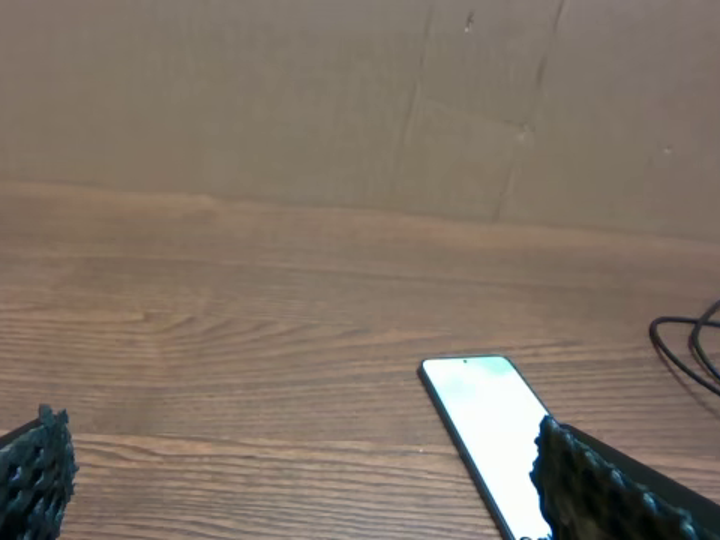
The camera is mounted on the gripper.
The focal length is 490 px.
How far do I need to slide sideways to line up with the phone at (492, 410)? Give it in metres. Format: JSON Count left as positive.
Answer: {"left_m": -0.126}
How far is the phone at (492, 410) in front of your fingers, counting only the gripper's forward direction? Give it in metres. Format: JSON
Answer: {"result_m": 0.185}
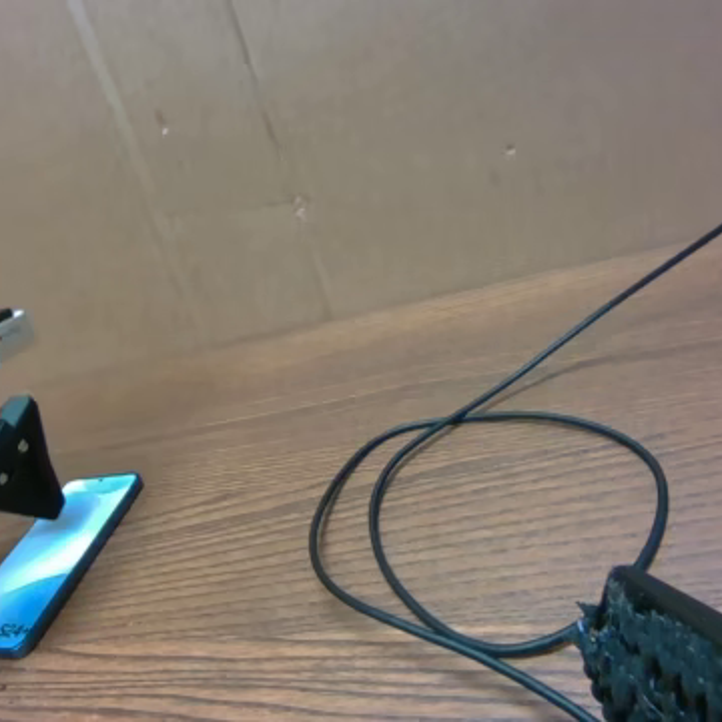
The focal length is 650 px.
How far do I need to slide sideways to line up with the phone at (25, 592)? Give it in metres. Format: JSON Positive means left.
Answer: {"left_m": 0.168}
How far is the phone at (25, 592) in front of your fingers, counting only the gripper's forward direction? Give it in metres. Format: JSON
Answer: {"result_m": 0.241}
